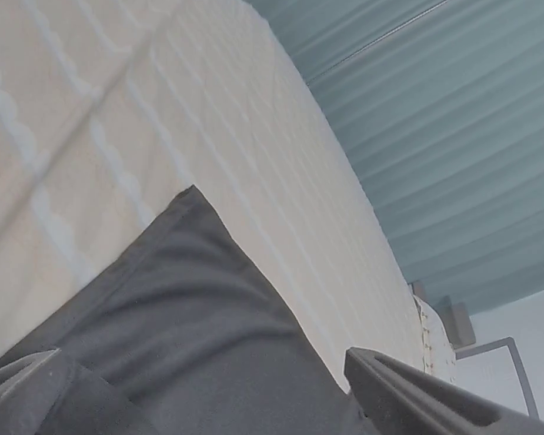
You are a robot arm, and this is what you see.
Please report the distance between the lens and point <404, 91>.
That's 146.1cm.
Let me know the depth of point <143, 28>.
Somewhere near 32.8cm.
What's the depth of point <213, 372> in this frame?
That's 22.7cm.
Camera-to-point <410, 269> range?
187.1cm, roughly.
Need to know the nearer one: point <354, 236> or point <262, 101>.
Point <262, 101> sits closer.
